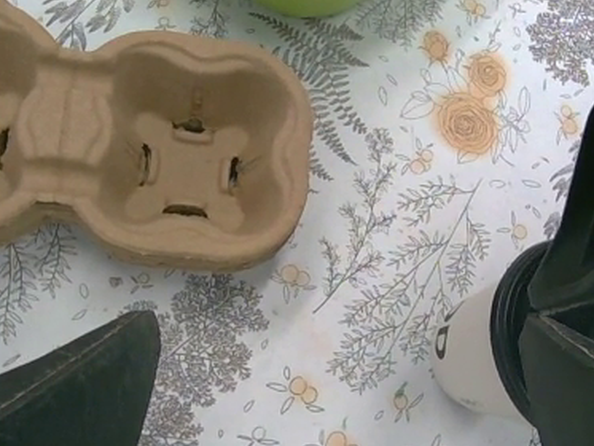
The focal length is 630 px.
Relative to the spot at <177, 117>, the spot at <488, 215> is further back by 5.9 cm.
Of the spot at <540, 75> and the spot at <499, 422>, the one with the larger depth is the spot at <540, 75>.
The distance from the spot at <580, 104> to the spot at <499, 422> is 22.5 cm.
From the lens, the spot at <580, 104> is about 42.1 cm away.
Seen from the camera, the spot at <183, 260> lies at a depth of 27.7 cm.
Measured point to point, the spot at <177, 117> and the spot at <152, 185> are 3.7 cm apart.
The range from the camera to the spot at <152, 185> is 31.8 cm.
